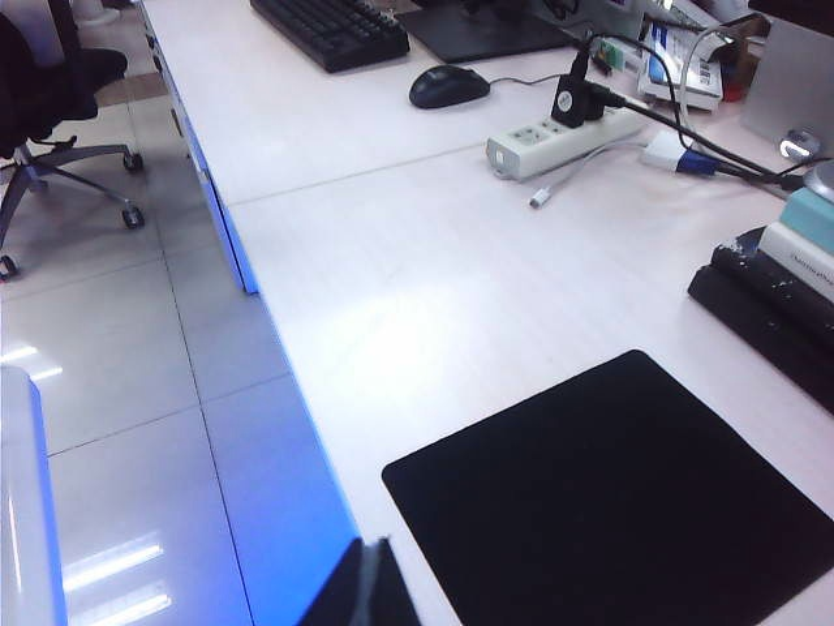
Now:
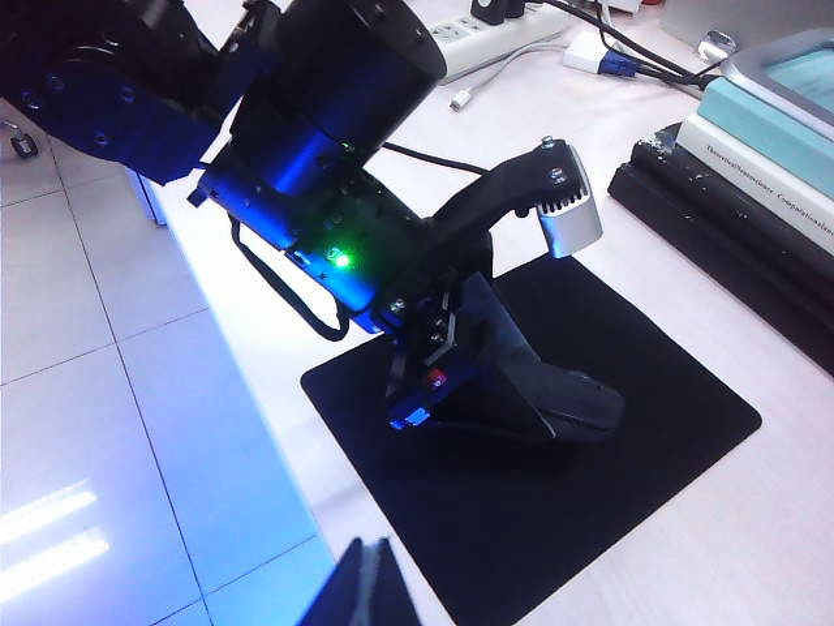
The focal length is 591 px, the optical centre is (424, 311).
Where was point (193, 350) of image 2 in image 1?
[269, 415]
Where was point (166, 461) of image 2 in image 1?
[237, 524]
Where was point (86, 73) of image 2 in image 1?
moved
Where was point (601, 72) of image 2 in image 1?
[679, 170]
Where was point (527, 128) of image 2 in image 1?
[605, 226]
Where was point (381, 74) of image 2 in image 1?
moved
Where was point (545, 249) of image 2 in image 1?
[623, 349]
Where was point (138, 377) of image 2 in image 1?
[217, 439]
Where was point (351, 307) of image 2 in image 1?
moved
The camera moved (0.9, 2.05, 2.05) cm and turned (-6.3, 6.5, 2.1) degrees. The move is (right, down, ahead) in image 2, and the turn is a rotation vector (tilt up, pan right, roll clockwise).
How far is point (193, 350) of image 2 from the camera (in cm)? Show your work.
Match in image 1: (269, 415)
Lens distortion: small
With the camera's turn undone = (269, 415) rotated by (6.3, -6.5, -2.1) degrees = (200, 358)
Parallax in y = 358 − 350 = 8 px, too small to triangulate
Depth ≈ 132.4 cm
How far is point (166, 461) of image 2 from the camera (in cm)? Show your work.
Match in image 1: (237, 524)
Lens distortion: small
With the camera's turn undone = (237, 524) rotated by (6.3, -6.5, -2.1) degrees = (175, 468)
Parallax in x = 175 − 166 = 9 px, too small to triangulate
Depth ≈ 115.4 cm
